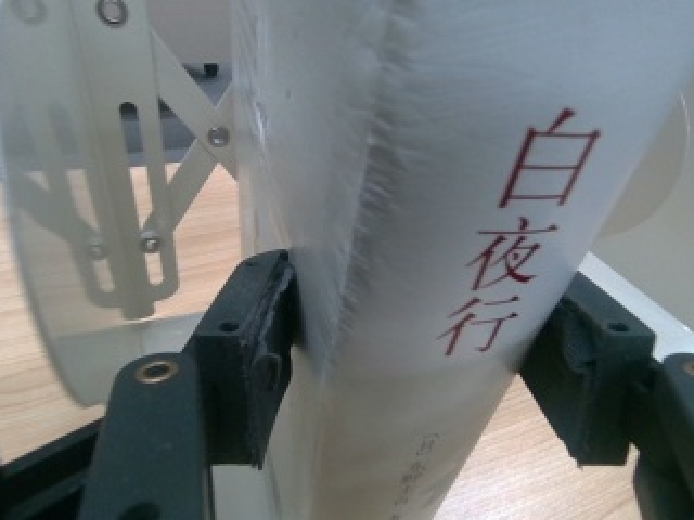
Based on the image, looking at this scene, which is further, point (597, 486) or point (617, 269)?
point (617, 269)

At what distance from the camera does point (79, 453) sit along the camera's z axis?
6.4 cm

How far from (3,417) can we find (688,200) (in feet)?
1.218

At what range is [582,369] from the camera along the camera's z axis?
0.074 meters

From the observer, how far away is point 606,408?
0.073 m

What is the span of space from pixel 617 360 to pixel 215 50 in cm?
147.6

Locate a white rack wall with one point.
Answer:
(85, 196)

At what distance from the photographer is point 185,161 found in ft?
0.674

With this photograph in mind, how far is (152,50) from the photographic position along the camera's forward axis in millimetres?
172

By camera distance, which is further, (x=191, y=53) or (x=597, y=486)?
(x=191, y=53)

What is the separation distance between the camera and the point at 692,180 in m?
0.270

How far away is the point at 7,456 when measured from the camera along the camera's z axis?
189 mm

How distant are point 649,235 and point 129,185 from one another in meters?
0.305

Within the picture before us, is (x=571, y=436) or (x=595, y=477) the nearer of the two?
(x=571, y=436)

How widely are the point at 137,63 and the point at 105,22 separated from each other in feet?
0.052

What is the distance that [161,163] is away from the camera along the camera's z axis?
199 mm

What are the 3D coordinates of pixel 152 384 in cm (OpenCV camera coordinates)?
(-2.6, 1.7, 6.3)

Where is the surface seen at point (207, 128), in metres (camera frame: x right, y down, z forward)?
(-0.059, -0.056, 0.199)
